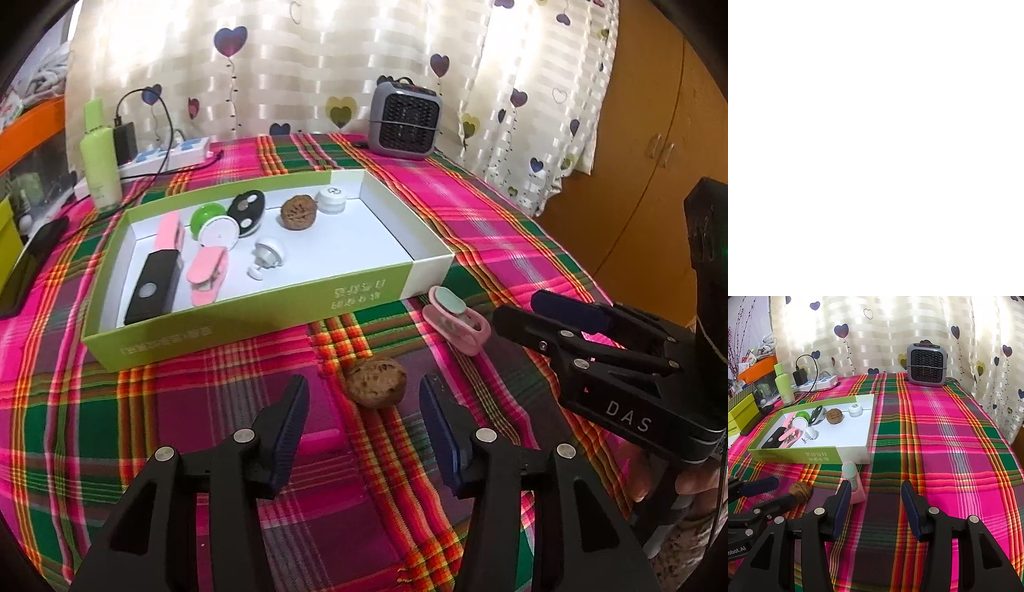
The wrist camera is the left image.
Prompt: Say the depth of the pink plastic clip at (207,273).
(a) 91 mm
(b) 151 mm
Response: (b) 151 mm

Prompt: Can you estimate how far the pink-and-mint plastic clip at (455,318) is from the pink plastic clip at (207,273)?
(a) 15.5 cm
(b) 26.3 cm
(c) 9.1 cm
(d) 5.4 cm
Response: (a) 15.5 cm

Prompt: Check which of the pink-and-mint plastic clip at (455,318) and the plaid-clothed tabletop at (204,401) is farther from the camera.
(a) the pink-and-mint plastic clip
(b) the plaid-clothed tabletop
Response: (a) the pink-and-mint plastic clip

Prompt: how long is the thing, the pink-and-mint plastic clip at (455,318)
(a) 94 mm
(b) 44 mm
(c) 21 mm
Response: (b) 44 mm

